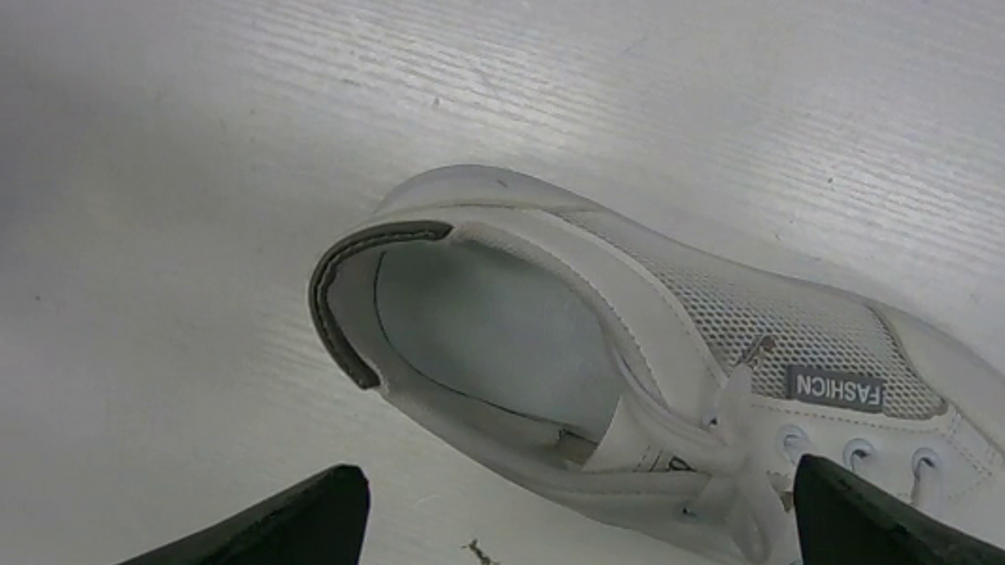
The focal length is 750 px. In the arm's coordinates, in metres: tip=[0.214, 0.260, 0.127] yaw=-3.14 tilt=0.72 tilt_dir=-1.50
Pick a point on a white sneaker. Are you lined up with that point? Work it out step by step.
White sneaker: pixel (648, 380)
Spot straight below the gripper: (589, 445)
Gap right in the picture ≈ 0.014 m
Gap up in the picture ≈ 0.016 m
Picture right, in the arm's axes = (cos(yaw), sin(yaw)) = (cos(-3.14), sin(-3.14)) = (-1.000, -0.002)
Picture up, in the arm's axes = (-sin(yaw), cos(yaw)) = (0.002, -1.000)
Move = gap right × picture right + gap up × picture up = 0.014 × (-1.000, -0.002) + 0.016 × (0.002, -1.000) = (-0.014, -0.016) m
New position = tip + move = (0.214, 0.260) + (-0.014, -0.016) = (0.200, 0.244) m
Distance to move = √((-0.014)² + (-0.016)²) = 0.021 m
Lined up (within 0.02 m)? 0.021 ≥ 0.02, so no
